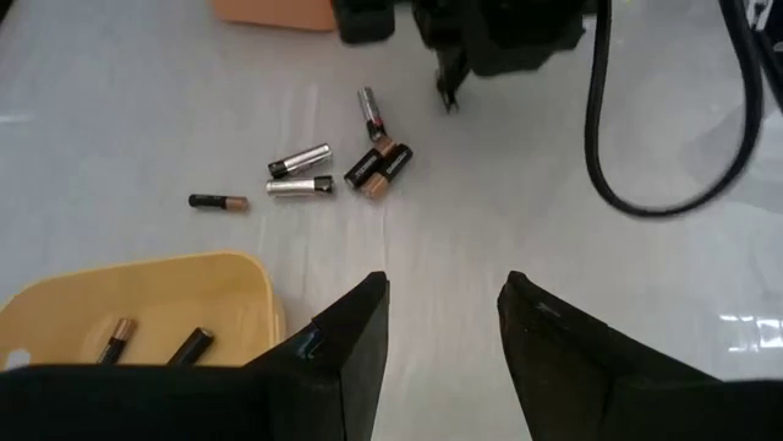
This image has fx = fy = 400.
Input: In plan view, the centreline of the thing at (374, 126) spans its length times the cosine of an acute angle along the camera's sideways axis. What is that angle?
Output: 74°
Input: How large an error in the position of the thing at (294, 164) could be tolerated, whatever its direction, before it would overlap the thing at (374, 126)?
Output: 3 cm
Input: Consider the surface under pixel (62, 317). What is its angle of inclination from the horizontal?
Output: 78°
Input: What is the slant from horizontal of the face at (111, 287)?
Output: 77°
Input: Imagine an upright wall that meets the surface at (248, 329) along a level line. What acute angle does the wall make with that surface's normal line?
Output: 1°
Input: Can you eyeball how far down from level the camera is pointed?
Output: 66°
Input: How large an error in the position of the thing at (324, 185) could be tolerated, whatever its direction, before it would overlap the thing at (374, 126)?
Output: 5 cm
